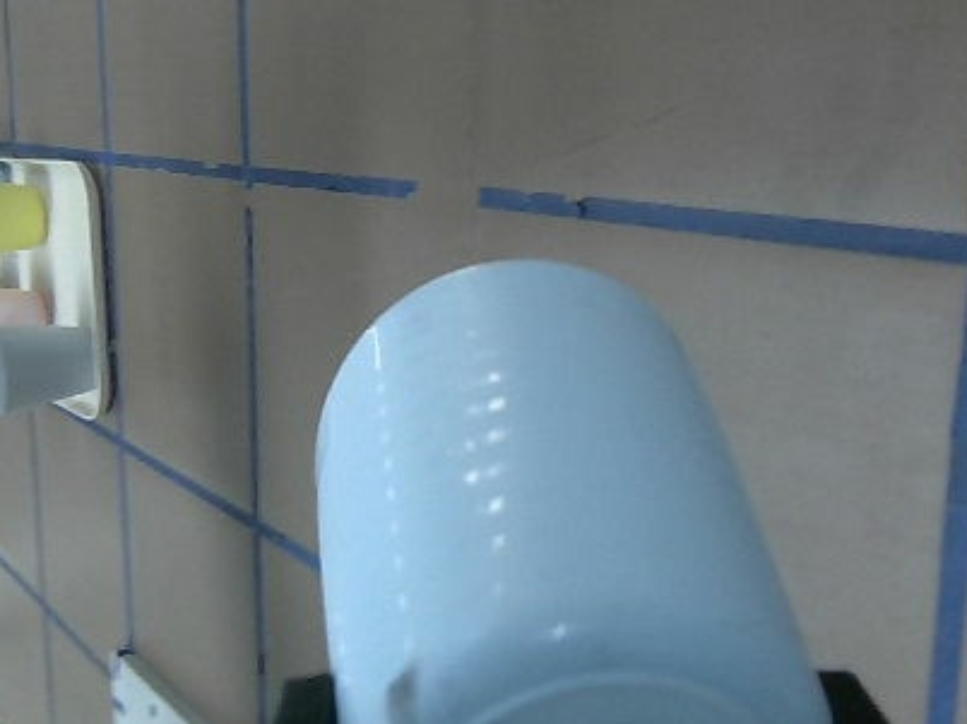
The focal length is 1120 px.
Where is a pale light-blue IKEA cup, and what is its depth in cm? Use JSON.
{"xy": [585, 713], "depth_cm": 11.5}
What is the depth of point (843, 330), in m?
0.389
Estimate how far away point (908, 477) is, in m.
0.376
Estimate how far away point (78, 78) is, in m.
0.931
